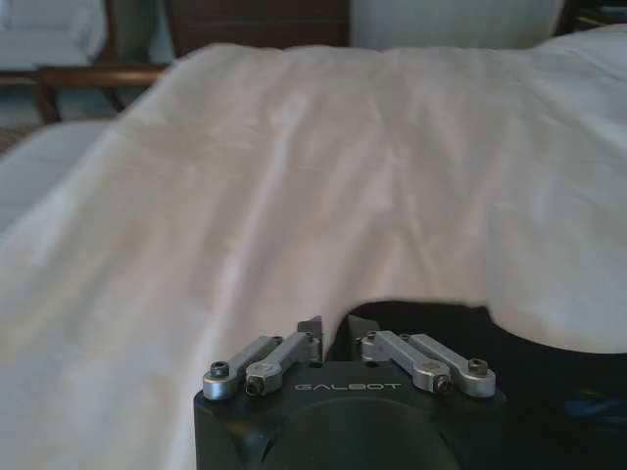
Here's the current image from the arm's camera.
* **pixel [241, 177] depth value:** 535 mm.
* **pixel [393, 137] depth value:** 609 mm.
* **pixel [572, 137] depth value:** 617 mm.
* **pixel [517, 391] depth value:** 277 mm.
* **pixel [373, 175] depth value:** 520 mm.
